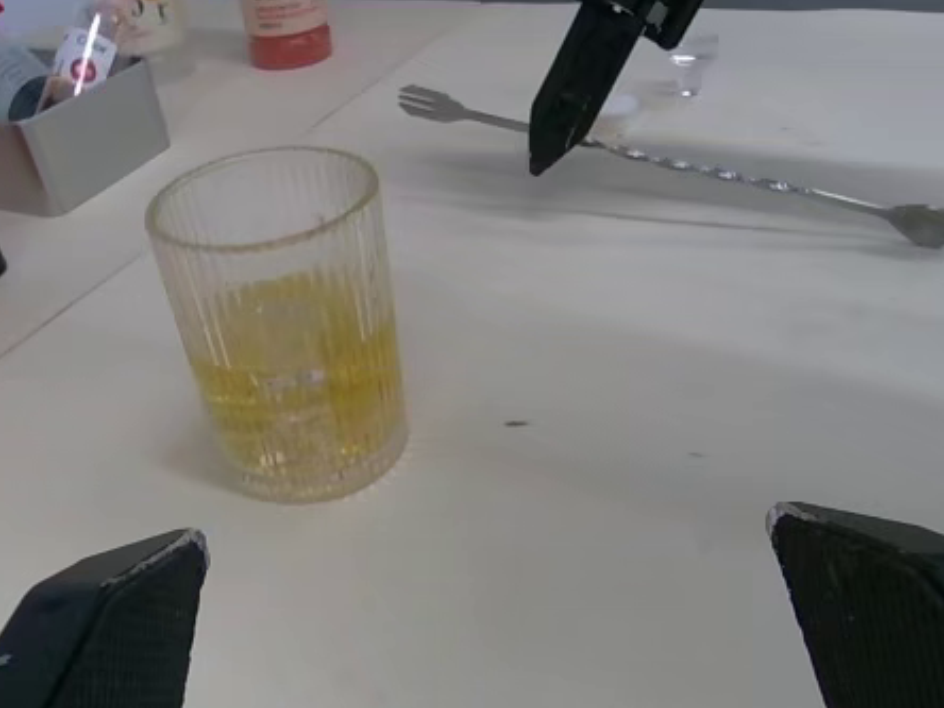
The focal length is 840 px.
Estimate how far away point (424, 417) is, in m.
0.307
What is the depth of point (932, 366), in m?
0.295
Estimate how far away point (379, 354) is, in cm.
26.1
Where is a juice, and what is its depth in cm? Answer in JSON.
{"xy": [296, 360], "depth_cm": 24.1}
